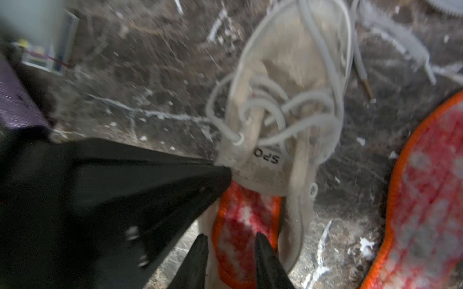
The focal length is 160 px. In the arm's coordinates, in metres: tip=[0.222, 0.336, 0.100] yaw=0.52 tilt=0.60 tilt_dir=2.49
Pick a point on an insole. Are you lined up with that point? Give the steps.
Insole: at (245, 212)
Where the gripper would land, going straight down: (243, 218)
Offset right in the image ≈ 0.002 m
Offset up in the image ≈ 0.003 m
Image right, in the arm's axes = (cos(yaw), sin(yaw)) = (cos(0.52), sin(0.52)) = (0.868, 0.497)
Image up, in the arm's axes = (-sin(yaw), cos(yaw)) = (-0.497, 0.868)
Move = offset right · image right + offset up · image up = 0.002 · (0.868, 0.497) + 0.003 · (-0.497, 0.868) = (0.000, 0.004) m
Goal = tip + move = (0.222, 0.336) + (0.000, 0.004) = (0.222, 0.340) m
Distance to move = √(0.000² + 0.004²) = 0.004 m
Lined up (within 0.02 m)? 0.004 < 0.02, so yes
